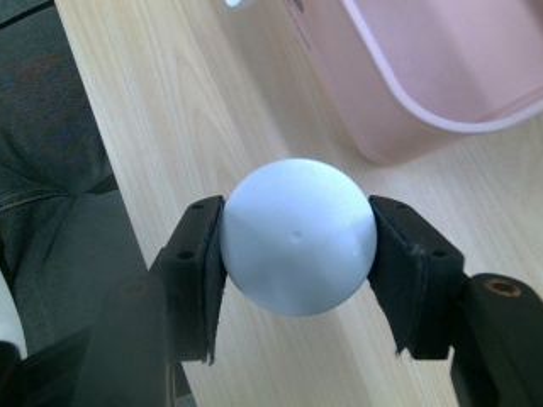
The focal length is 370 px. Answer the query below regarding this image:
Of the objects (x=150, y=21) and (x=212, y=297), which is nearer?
(x=212, y=297)

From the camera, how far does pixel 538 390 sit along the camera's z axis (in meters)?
0.047

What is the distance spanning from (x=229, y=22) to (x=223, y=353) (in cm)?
22.0

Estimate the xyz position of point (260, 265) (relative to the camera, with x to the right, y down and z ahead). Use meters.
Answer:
(-0.003, 0.015, 0.090)

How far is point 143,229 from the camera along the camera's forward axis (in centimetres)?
25.0

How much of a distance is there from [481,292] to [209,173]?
0.654 feet

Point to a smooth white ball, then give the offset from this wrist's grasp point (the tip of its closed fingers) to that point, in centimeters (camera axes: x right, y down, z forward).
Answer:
(297, 248), offset (0.0, 0.4, -2.4)

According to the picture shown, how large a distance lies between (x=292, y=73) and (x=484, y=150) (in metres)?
0.127

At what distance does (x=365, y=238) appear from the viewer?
9.1cm

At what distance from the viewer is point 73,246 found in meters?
0.339

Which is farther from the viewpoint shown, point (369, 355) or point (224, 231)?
point (369, 355)

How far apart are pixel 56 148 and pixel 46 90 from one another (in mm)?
54

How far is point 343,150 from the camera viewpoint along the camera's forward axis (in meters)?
0.235

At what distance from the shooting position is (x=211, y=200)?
0.104m

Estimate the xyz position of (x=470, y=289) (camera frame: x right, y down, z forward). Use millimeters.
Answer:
(37, 16, 68)

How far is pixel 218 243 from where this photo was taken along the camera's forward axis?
9.2cm

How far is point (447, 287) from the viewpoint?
0.238 feet

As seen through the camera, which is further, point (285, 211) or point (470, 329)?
point (285, 211)
